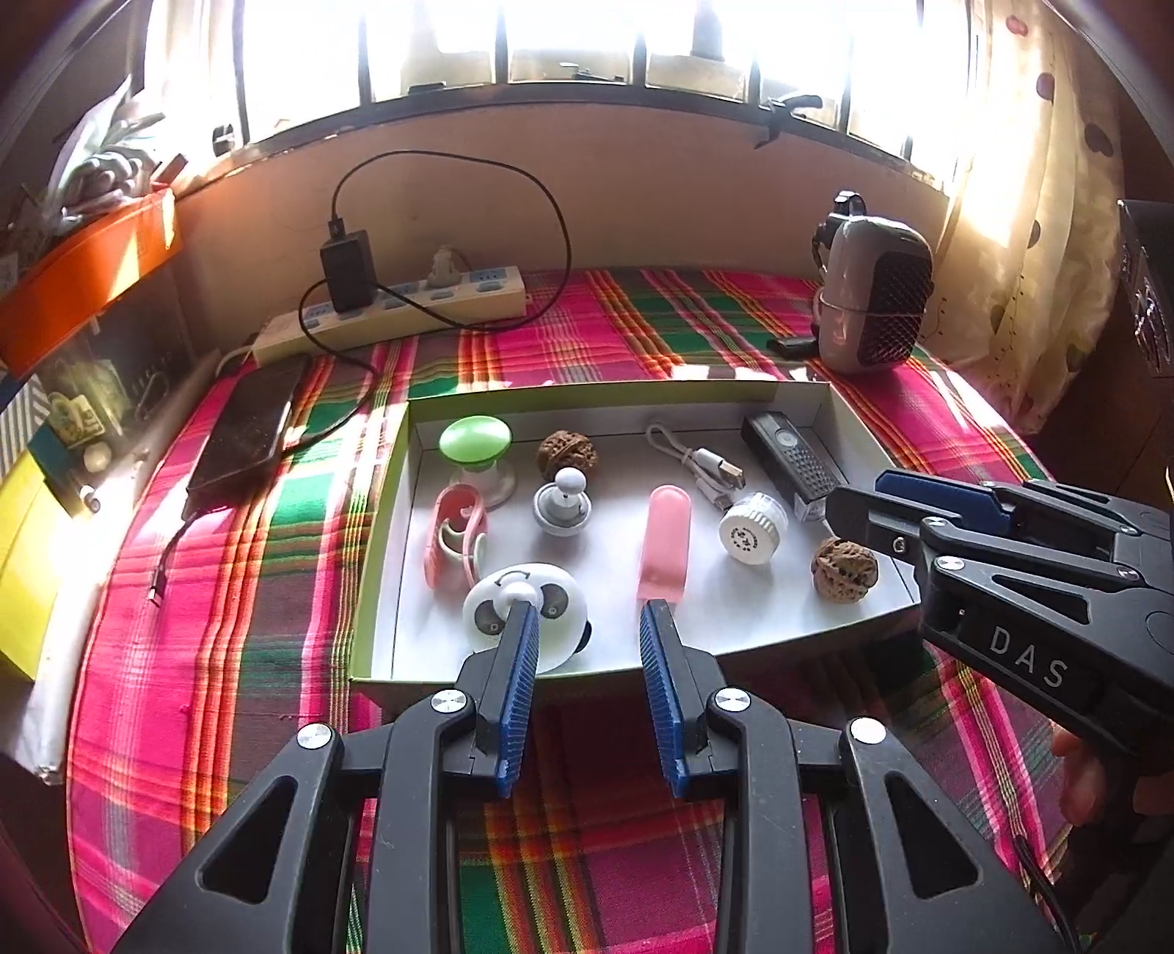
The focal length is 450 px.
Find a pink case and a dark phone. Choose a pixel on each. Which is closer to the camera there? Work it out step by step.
Pink case: at (665, 544), depth ~ 17.1 cm
Dark phone: at (246, 441), depth ~ 23.1 cm
Depths: 17.1 < 23.1
Closer to the camera: pink case
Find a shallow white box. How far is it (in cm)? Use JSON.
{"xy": [844, 434], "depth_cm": 22.6}
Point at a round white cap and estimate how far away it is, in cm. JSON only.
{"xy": [753, 529], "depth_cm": 17.7}
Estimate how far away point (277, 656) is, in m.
0.152
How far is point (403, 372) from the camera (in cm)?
30.0
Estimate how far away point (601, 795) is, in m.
0.128
